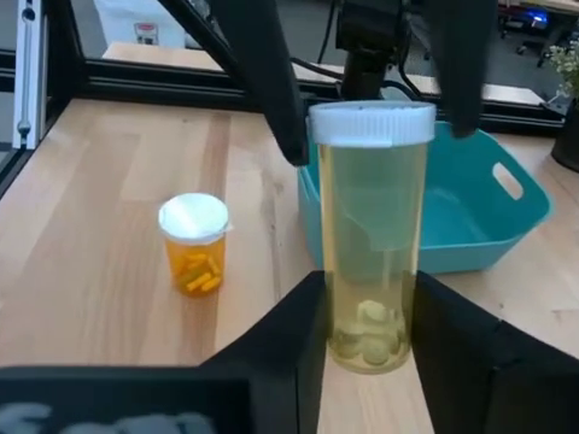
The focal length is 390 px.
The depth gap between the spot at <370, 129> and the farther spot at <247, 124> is 41 centimeters.
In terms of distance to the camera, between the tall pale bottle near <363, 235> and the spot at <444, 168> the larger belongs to the spot at <444, 168>.
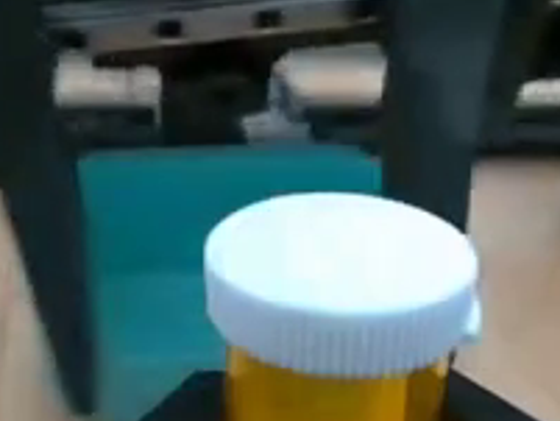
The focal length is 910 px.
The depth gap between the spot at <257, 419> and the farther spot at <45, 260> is 6 centimeters.
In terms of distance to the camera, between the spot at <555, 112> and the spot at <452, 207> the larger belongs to the spot at <555, 112>.
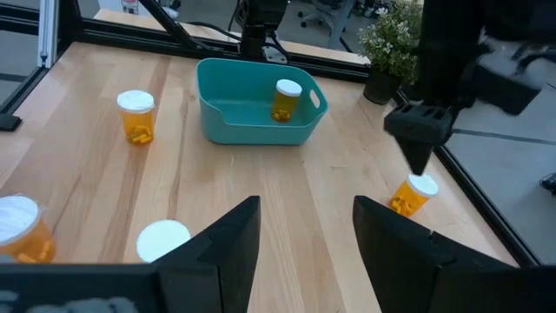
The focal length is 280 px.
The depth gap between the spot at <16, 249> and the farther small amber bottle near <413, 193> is 16 centimeters.
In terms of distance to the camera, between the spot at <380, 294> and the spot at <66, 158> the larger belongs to the spot at <66, 158>.
